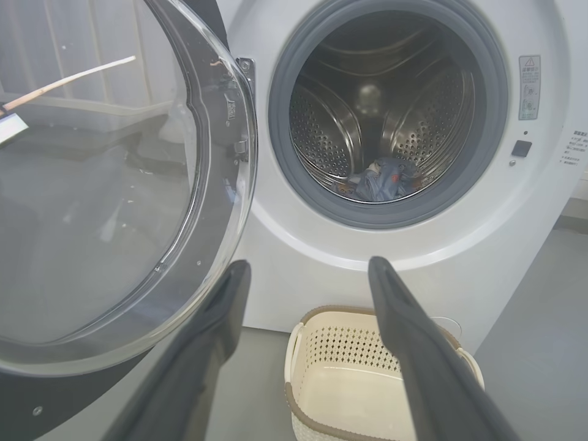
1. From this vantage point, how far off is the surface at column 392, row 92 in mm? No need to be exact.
673
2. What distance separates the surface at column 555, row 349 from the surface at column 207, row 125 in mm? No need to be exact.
854
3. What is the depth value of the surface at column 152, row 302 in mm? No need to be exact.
294
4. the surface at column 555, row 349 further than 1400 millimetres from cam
No.
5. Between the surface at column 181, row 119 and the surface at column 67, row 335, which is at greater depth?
surface at column 181, row 119
